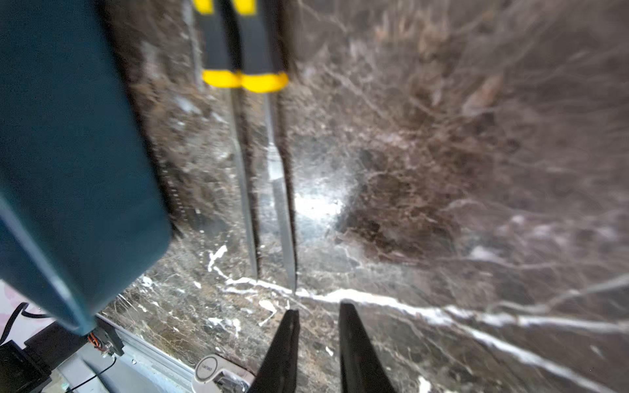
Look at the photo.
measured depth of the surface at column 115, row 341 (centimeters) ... 37.5
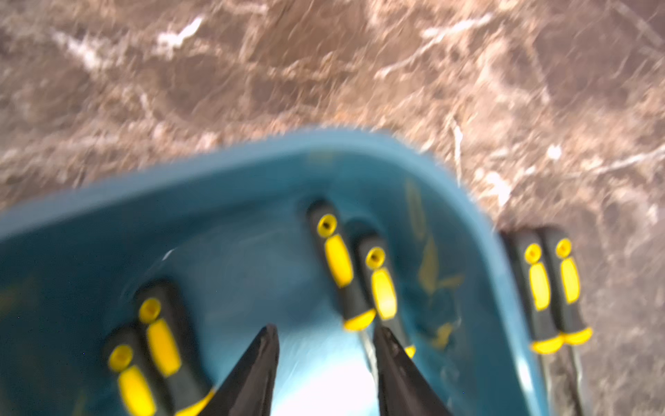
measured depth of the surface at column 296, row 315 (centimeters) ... 12.2
